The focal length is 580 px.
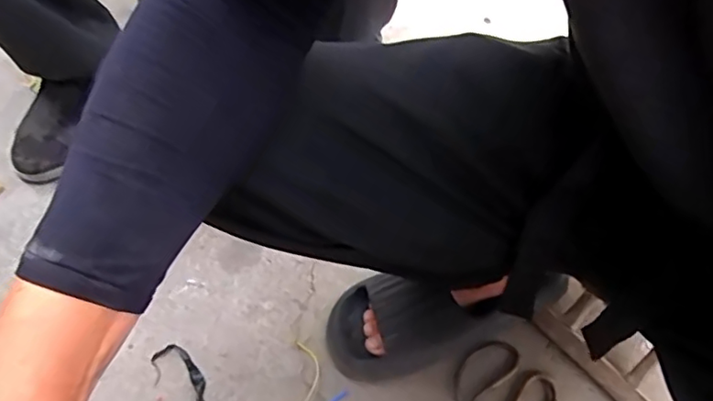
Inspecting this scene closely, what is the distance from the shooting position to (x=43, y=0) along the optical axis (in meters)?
0.782

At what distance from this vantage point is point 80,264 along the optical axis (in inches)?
10.50

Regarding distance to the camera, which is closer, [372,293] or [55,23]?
[372,293]

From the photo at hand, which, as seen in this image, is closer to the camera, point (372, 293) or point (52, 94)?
point (372, 293)

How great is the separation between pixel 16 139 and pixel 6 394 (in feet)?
2.466

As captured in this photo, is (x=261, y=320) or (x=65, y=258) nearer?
(x=65, y=258)

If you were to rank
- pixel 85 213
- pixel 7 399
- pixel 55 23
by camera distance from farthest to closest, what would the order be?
1. pixel 55 23
2. pixel 85 213
3. pixel 7 399

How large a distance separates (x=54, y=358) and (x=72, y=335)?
0.039ft

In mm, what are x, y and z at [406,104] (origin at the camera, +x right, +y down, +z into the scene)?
(39, -71, 429)

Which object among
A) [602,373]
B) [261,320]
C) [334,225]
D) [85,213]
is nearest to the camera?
[85,213]

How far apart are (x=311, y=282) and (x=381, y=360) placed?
157 mm

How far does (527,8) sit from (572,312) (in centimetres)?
58.5

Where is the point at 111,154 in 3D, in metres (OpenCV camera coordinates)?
(-0.113, -0.021, 0.280)

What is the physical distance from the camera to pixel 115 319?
0.284 m

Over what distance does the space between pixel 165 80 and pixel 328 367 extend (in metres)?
0.457

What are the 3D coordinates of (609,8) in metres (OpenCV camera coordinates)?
(0.120, -0.090, 0.264)

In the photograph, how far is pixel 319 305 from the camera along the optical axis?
72.1 centimetres

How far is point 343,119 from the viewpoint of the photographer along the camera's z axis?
1.355 ft

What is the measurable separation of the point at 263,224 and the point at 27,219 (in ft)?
1.958

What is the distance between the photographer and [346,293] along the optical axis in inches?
27.41

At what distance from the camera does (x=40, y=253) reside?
26.4cm

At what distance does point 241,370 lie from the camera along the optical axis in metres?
0.680

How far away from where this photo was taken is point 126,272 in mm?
280
